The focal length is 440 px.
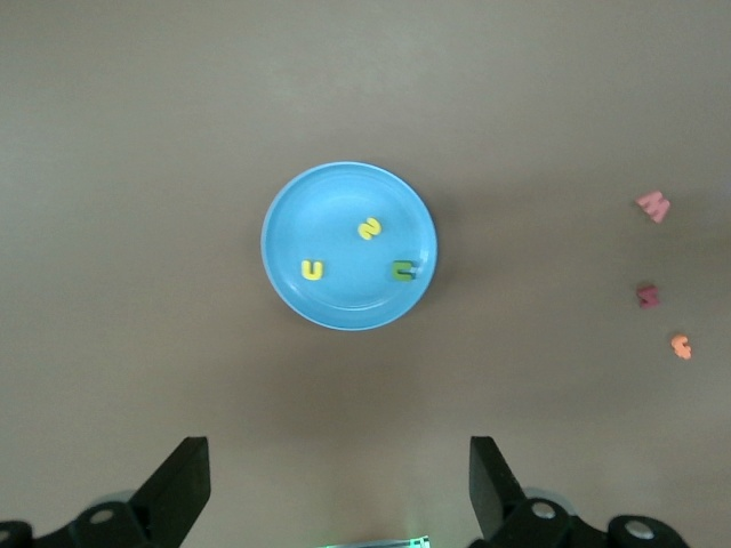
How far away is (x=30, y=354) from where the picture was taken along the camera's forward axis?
584 millimetres

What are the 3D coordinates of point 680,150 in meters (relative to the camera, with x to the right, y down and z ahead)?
(0.340, -0.141, 0.479)

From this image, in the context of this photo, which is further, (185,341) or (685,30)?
(185,341)

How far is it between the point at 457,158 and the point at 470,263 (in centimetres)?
12.3

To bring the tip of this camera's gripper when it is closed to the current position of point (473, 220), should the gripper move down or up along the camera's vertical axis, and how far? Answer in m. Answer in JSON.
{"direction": "up", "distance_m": 0.129}

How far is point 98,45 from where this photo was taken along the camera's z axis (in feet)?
1.522

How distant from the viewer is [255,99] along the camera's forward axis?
476mm

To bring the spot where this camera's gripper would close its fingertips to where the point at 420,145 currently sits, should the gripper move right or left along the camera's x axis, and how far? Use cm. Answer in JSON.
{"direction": "right", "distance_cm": 6.7}

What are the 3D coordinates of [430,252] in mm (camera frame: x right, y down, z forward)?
(69, -30, 503)

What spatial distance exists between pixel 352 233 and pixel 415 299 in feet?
0.348

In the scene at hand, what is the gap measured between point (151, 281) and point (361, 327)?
0.267m

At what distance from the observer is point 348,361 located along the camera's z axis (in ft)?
1.879

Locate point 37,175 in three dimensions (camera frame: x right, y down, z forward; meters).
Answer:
(-0.385, -0.121, 0.509)

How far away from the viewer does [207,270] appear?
1.770 ft

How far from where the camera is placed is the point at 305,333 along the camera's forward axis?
0.563m

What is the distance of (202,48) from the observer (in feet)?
1.516

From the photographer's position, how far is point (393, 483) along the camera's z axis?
2.073 feet

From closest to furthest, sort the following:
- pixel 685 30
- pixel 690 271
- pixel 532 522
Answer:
1. pixel 532 522
2. pixel 685 30
3. pixel 690 271

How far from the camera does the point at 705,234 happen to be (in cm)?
50.8

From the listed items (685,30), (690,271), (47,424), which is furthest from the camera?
(47,424)

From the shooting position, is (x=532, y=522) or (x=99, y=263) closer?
(x=532, y=522)

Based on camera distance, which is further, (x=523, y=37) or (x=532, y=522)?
(x=523, y=37)

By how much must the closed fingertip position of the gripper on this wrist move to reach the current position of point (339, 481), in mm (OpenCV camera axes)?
(-32, 229, 470)

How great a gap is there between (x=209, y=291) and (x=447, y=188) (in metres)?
0.313

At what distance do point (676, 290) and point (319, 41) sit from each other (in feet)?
1.648

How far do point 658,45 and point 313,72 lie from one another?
35.5cm

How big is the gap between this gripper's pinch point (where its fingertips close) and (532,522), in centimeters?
8.0
